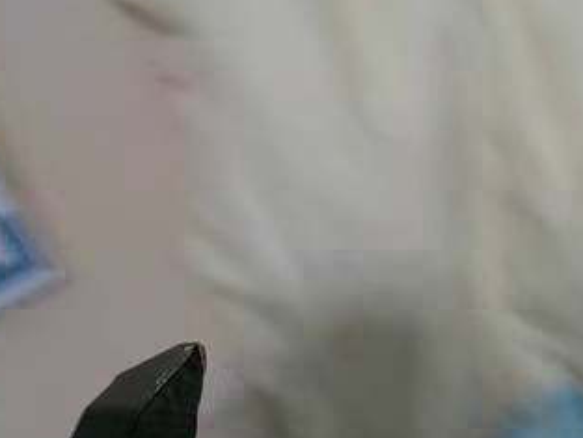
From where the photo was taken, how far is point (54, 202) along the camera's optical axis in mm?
341

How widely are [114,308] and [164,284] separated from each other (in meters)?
0.024

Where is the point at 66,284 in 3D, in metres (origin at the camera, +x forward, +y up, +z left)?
(0.334, -0.029, 0.096)

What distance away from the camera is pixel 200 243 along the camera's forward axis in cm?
34.1

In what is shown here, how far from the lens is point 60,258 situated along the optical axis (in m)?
0.332

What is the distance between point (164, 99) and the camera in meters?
0.364

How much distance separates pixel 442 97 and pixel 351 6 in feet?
0.176

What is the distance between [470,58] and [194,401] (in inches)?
9.34

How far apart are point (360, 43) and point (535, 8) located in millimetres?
78

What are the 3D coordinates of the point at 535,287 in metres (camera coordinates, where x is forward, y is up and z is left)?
(0.319, -0.030, -0.106)

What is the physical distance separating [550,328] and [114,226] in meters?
0.199

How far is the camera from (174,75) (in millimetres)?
363

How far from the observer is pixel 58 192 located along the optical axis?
1.125 ft

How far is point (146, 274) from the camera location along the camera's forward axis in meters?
0.337

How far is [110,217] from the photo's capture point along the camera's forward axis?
1.126ft

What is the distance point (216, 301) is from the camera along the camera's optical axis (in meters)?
0.334

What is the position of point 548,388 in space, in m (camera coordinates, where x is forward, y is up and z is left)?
(0.349, -0.081, -0.124)
